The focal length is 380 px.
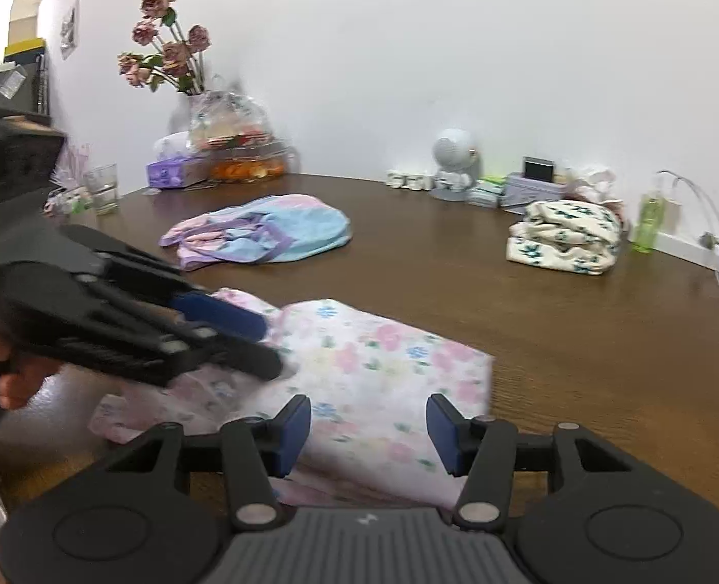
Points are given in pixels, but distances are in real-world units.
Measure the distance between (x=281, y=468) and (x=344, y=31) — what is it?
2.838 ft

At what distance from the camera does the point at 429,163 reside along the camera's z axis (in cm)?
73.2

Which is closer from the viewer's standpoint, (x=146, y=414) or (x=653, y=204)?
(x=146, y=414)

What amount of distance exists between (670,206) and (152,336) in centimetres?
67.5

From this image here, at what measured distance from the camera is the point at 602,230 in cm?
38.5

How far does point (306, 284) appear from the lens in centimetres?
38.2

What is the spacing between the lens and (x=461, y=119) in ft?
2.149

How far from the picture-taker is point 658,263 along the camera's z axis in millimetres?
432

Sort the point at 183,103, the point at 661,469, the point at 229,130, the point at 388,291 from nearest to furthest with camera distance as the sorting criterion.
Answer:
the point at 661,469, the point at 388,291, the point at 229,130, the point at 183,103

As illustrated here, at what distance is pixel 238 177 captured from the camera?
847 mm

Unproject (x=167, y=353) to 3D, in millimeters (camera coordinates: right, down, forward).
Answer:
(-75, 23, 134)

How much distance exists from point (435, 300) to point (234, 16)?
999 mm

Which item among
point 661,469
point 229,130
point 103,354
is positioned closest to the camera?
point 103,354

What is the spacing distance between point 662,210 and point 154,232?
32.44 inches

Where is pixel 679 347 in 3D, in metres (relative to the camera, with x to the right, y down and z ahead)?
(0.306, 0.049, 0.266)

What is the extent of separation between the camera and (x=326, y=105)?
0.802m

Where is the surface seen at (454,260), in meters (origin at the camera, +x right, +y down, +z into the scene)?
(0.109, -0.036, 0.431)

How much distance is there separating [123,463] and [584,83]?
0.726 m

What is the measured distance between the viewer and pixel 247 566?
0.134 feet

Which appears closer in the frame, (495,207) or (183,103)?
(495,207)

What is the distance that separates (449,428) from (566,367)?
20.6cm

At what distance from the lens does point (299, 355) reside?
0.654 feet

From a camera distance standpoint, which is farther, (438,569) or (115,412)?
(115,412)
